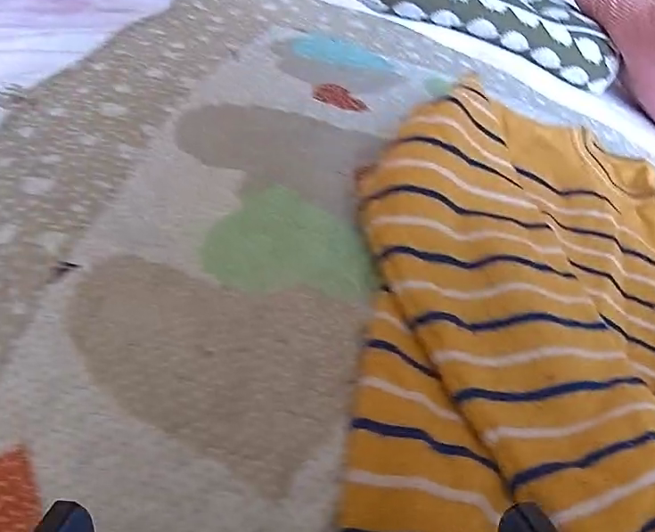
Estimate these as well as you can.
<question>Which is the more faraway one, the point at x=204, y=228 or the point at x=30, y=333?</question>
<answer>the point at x=204, y=228</answer>
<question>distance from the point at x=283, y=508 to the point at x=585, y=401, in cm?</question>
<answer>14 cm</answer>
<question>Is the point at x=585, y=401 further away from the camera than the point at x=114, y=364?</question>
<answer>yes</answer>
